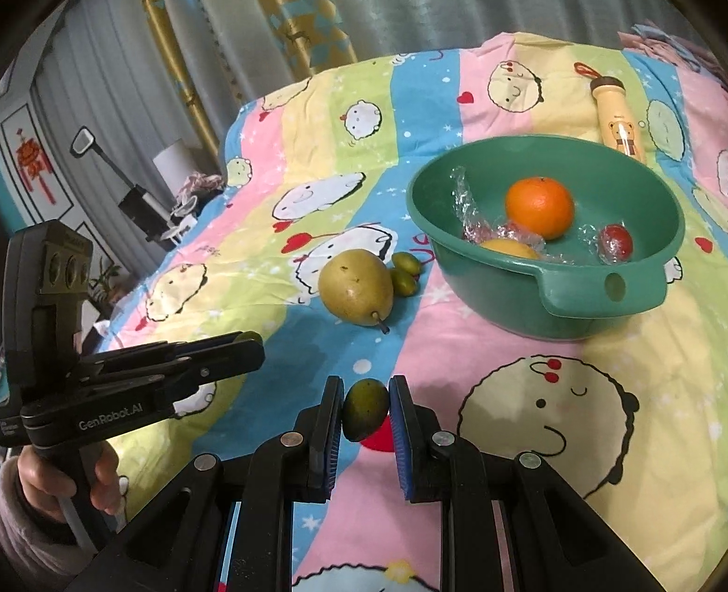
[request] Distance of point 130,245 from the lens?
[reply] Maybe 1.604 metres.
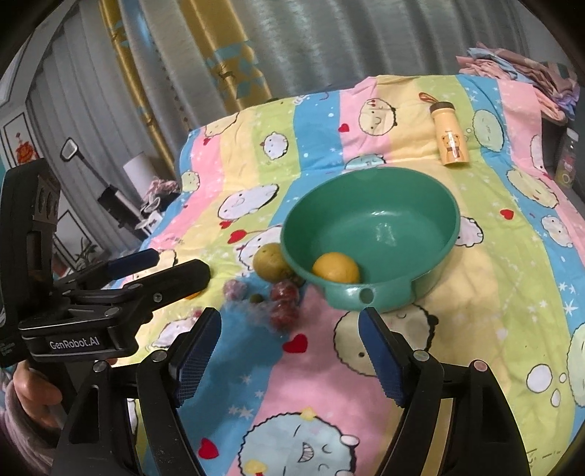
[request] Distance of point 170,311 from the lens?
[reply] Maybe 0.343 metres.
